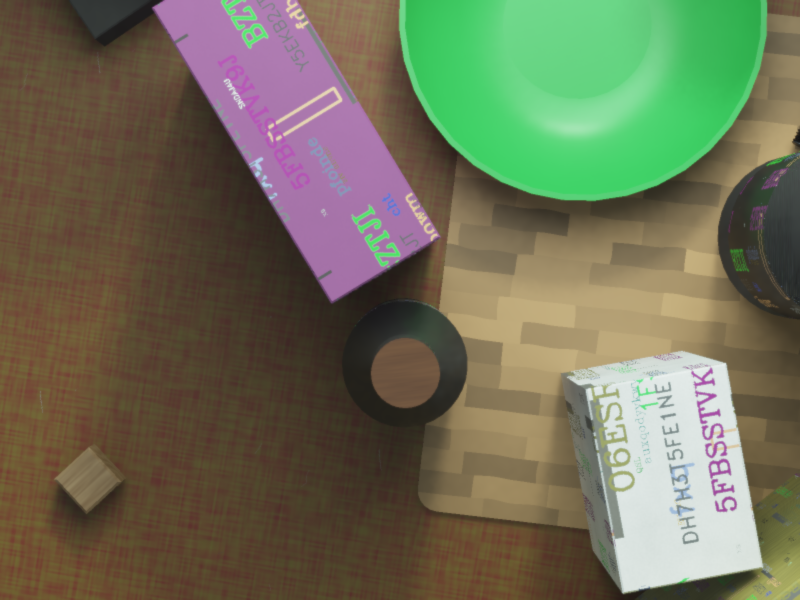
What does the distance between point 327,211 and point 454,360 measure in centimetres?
10.4

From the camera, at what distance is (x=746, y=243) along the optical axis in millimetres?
1122

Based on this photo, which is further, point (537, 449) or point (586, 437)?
point (537, 449)

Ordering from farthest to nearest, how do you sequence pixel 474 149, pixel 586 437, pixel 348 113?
pixel 474 149 → pixel 586 437 → pixel 348 113

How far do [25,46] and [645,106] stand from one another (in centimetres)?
33.4

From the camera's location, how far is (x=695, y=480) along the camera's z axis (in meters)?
1.059

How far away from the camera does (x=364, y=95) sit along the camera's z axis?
1.224m

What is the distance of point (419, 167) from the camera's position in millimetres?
1225

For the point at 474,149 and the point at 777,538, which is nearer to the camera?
the point at 777,538

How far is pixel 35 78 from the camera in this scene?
4.015 feet

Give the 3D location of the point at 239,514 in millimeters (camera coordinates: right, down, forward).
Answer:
(-86, 116, 1227)

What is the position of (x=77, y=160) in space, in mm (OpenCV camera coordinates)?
(-173, -75, 1224)

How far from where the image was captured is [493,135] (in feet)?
3.943

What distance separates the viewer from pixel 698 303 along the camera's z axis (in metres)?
1.223

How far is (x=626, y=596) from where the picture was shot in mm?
1228

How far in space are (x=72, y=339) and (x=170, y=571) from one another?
13.6 centimetres

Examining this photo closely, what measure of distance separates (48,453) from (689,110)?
38.9cm
